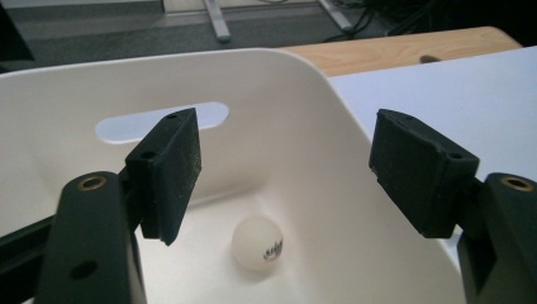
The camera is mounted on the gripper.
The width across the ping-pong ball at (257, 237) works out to 4.1 cm.
